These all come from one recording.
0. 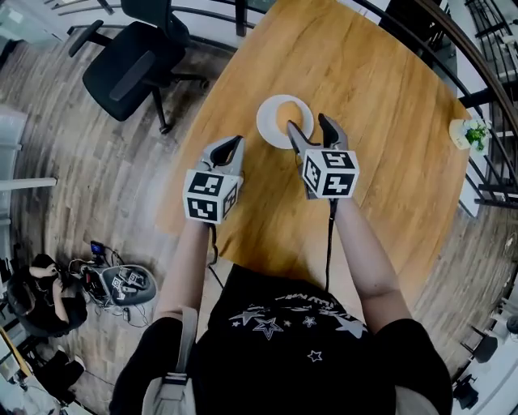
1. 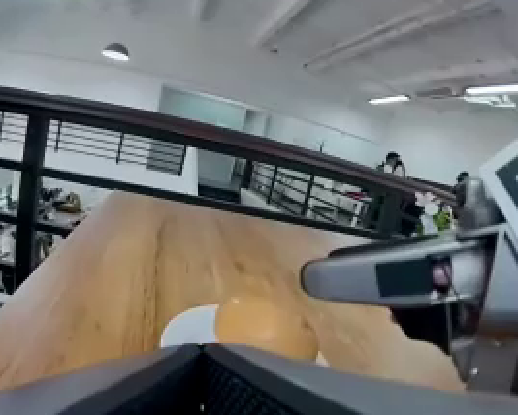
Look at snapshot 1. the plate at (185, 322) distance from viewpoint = 27 cm
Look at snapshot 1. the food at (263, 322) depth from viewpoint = 22 cm
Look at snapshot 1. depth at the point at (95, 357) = 19 cm
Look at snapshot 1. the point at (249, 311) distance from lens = 23 cm
